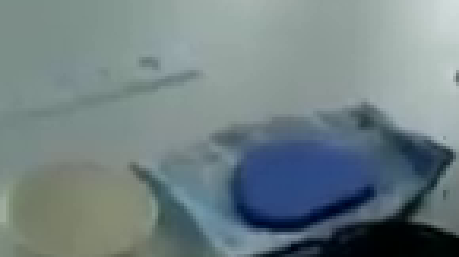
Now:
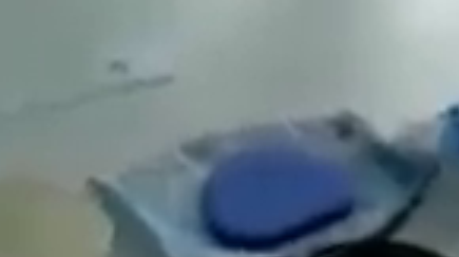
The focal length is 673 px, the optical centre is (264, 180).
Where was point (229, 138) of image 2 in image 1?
[257, 128]
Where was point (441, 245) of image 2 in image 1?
[456, 226]
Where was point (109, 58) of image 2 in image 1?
[139, 54]
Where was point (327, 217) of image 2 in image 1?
[349, 200]
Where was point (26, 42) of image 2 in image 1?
[61, 40]
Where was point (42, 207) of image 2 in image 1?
[92, 187]
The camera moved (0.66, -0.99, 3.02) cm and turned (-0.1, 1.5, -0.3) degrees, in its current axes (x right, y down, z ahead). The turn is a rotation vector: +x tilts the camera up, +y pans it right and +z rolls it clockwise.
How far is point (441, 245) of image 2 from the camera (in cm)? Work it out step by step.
Match in image 1: (456, 226)
Lens distortion: too large to triangulate
Depth ≈ 40.5 cm
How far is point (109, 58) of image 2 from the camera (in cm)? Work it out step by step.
Match in image 1: (139, 54)
Lens distortion: too large to triangulate
Depth ≈ 55.1 cm
